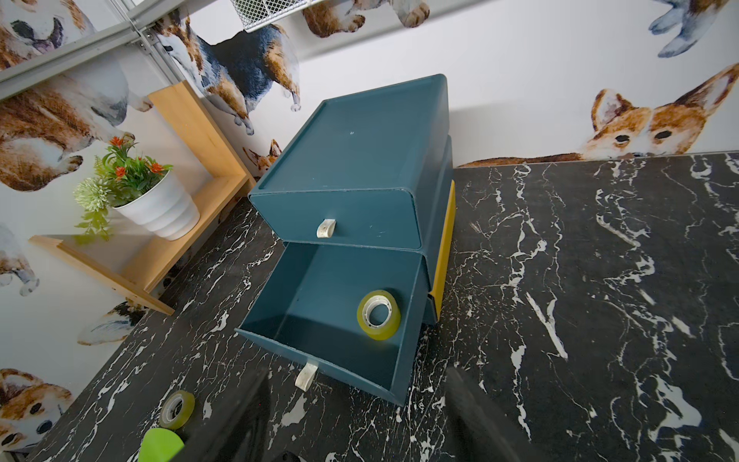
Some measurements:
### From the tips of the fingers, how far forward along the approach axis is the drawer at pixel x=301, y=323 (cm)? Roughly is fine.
around 19 cm

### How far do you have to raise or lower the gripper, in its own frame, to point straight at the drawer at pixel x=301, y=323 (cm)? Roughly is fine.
16 cm down

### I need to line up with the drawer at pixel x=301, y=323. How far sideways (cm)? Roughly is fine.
8 cm to the left

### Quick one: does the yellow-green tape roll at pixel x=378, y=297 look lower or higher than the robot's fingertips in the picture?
higher

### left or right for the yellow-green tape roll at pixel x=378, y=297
right

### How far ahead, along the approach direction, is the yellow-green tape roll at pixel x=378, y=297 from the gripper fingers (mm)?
around 178 mm

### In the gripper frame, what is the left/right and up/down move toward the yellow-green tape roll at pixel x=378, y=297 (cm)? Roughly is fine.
2 cm to the right, 11 cm down

